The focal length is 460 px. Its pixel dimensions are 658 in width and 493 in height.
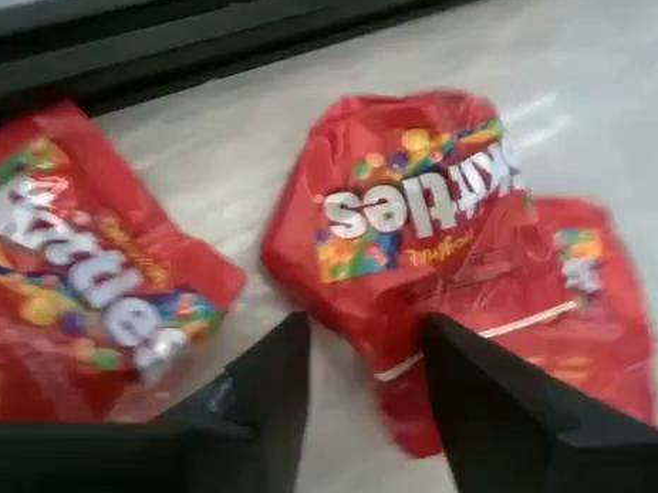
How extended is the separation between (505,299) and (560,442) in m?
0.06

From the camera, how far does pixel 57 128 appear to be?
0.10 metres

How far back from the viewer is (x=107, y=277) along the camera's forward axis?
8.9cm

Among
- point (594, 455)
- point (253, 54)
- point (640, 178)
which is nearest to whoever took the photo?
point (594, 455)

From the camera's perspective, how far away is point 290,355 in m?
0.08

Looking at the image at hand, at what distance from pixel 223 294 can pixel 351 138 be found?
4.7cm

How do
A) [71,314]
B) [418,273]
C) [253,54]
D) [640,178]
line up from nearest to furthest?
[71,314] → [418,273] → [253,54] → [640,178]

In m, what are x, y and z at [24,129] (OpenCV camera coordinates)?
(-0.067, -0.026, 0.098)

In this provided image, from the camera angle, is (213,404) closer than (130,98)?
Yes

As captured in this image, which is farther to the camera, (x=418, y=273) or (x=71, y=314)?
(x=418, y=273)

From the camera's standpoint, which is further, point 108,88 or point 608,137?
point 608,137

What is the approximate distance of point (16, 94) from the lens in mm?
98

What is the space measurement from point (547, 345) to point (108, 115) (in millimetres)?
125

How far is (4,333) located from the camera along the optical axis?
0.08 meters

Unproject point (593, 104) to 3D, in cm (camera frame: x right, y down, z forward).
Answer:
(9.2, -5.0, 16.4)

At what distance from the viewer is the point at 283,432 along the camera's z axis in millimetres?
73

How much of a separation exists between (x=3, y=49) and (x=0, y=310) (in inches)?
2.40

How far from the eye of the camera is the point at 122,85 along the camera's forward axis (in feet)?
0.37

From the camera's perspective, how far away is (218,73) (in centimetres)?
12.5

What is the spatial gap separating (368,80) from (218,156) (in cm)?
5.3

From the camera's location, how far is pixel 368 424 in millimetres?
114

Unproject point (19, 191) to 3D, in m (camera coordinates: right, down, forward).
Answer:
(-0.063, -0.011, 0.091)

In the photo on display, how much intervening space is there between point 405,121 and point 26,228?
0.284 feet
